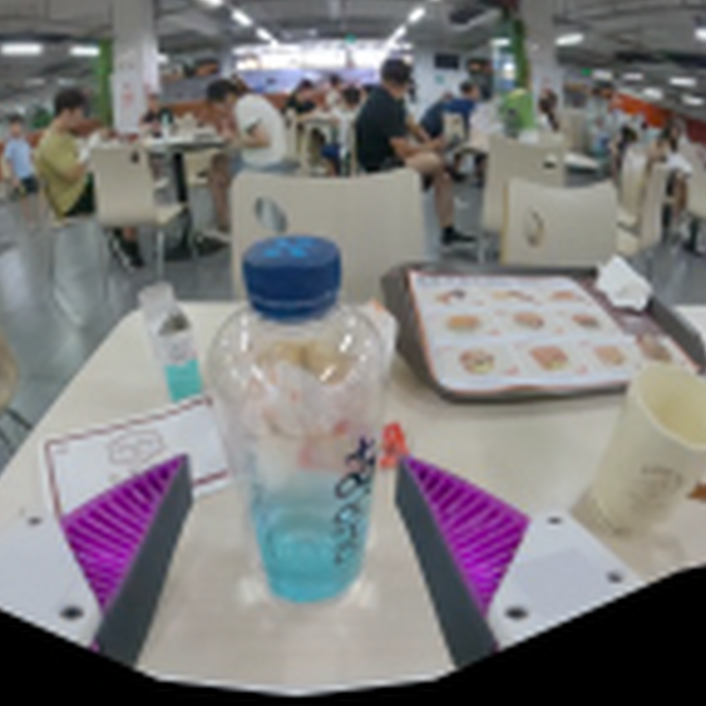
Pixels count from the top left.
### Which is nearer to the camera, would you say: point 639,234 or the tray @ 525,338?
tray @ 525,338

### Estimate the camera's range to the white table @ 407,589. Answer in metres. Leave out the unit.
0.236

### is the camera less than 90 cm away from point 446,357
yes

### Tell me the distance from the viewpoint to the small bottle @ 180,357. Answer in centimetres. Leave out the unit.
35.6

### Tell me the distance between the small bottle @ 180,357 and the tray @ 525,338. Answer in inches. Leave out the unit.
14.4

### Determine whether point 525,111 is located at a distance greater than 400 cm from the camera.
no

